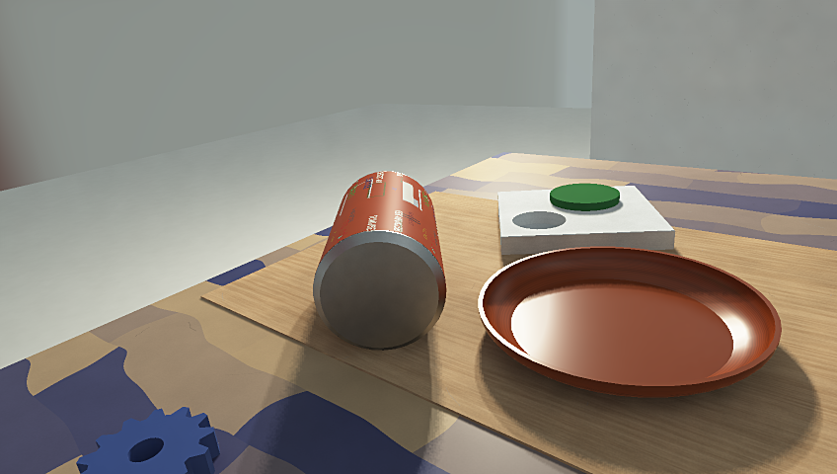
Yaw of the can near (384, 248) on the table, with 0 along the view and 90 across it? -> 1 degree
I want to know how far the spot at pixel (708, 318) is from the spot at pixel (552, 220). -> 6.1 inches
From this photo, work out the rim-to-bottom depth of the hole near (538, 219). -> 0.4 inches
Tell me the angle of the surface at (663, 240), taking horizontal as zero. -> 90 degrees
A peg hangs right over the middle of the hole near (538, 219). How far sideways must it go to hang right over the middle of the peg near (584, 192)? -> 2.2 inches
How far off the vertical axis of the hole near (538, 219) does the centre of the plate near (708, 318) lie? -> 5.2 inches
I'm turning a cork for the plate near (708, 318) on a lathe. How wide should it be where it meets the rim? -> 5.3 inches
